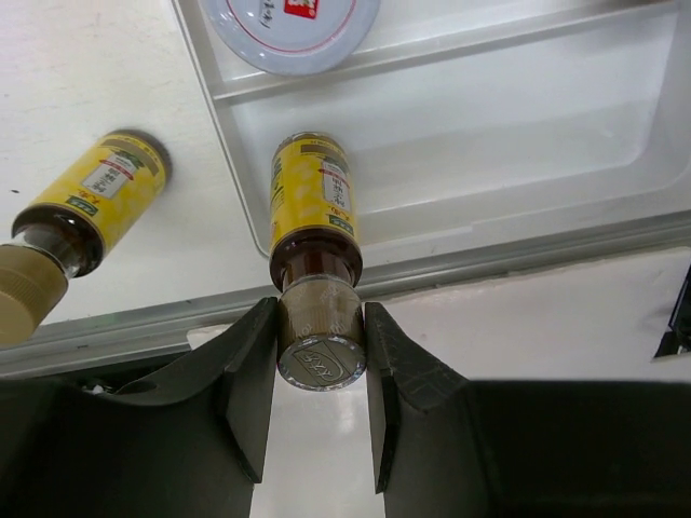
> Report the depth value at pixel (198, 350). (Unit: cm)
9.8
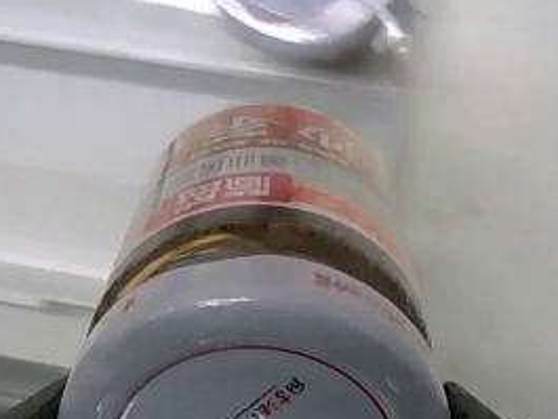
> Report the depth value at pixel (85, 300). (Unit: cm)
38.0
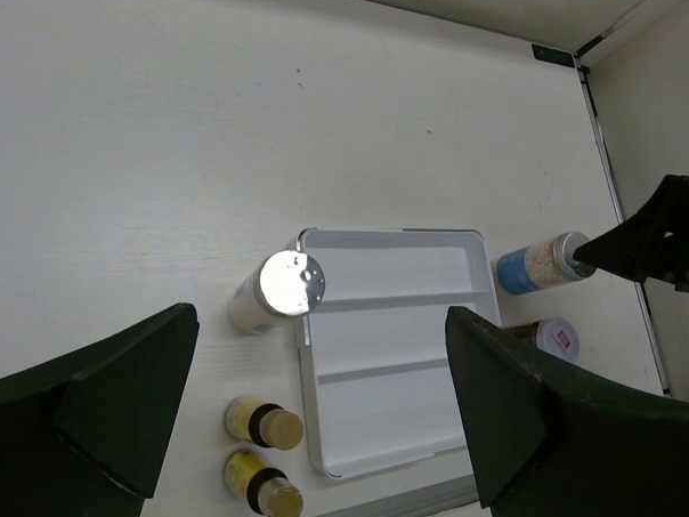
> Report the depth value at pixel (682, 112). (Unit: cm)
80.8
